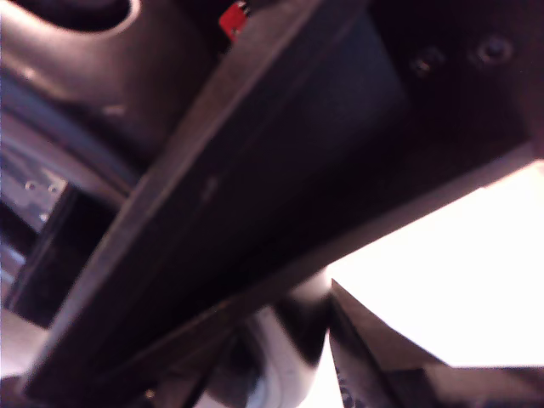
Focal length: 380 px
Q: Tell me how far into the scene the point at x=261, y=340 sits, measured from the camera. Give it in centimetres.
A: 8.9
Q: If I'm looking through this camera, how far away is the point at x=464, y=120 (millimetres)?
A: 63
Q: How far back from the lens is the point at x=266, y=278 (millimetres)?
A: 61
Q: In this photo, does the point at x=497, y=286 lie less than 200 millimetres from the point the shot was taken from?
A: No
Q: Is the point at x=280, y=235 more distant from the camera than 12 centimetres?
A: No
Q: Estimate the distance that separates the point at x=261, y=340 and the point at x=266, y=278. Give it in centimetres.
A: 3.5
